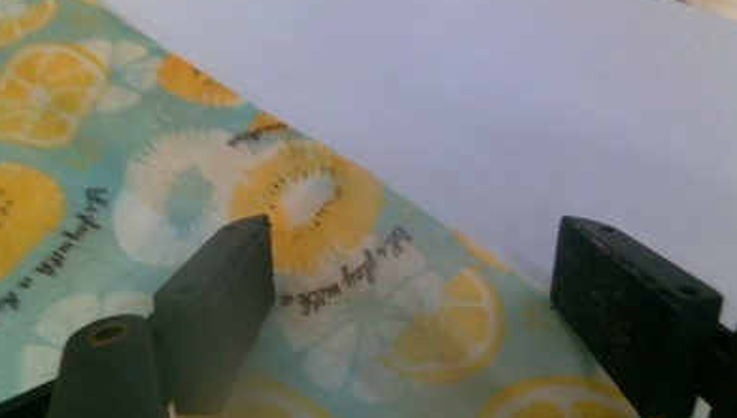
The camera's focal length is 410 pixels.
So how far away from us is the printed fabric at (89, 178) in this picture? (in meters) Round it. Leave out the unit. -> 0.13
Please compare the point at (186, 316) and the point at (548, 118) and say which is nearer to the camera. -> point at (186, 316)
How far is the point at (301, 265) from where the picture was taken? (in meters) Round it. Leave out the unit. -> 0.11
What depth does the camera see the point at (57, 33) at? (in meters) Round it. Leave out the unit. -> 0.16
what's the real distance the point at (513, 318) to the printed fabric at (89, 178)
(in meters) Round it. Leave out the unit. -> 0.13
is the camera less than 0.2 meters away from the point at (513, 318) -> Yes
